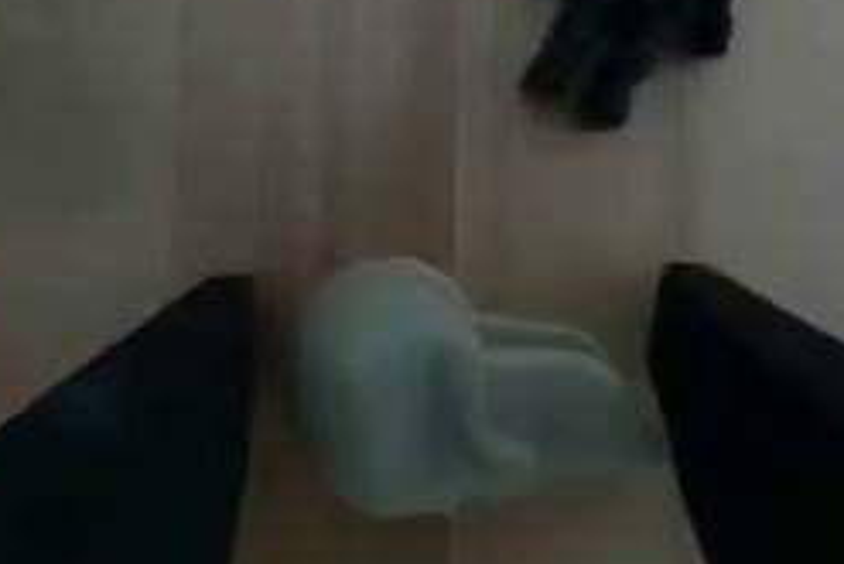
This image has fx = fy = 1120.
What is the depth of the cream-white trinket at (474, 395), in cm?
9.5
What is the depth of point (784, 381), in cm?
8.1
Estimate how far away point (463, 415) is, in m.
0.093
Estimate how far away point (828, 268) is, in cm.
10.8
